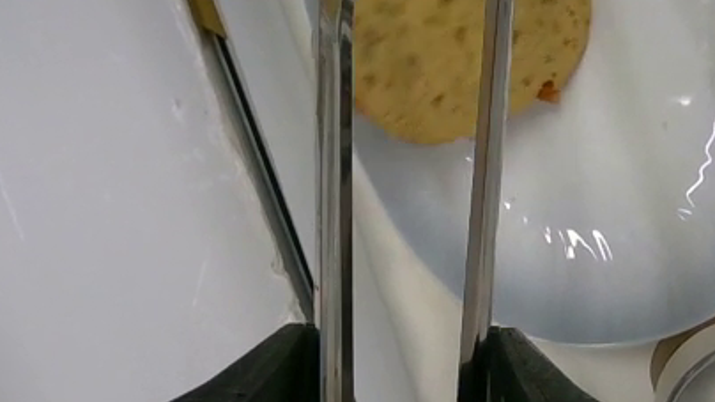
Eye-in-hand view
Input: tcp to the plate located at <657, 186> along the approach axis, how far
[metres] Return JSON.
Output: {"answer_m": 0.124}
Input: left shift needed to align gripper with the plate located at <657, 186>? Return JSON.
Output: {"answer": false}
